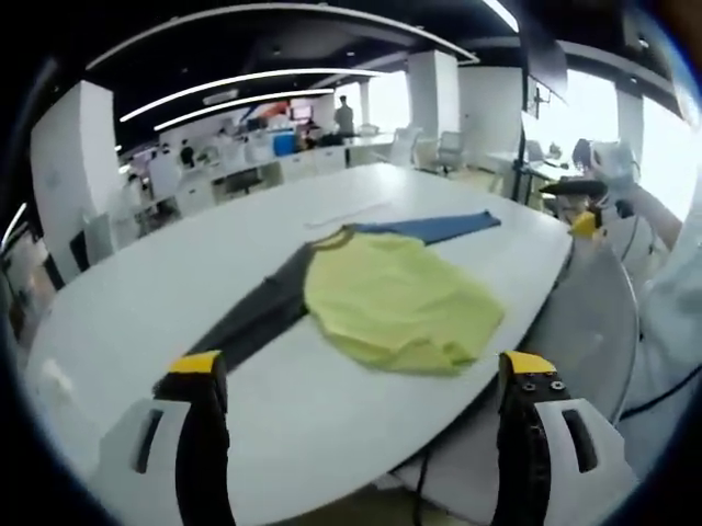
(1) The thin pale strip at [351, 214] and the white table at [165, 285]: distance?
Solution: 596 mm.
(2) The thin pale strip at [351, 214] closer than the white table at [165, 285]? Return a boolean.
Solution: False
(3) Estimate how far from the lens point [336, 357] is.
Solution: 299 mm.
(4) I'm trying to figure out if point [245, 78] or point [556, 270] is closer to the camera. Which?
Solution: Point [556, 270].
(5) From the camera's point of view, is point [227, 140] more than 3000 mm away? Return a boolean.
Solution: True
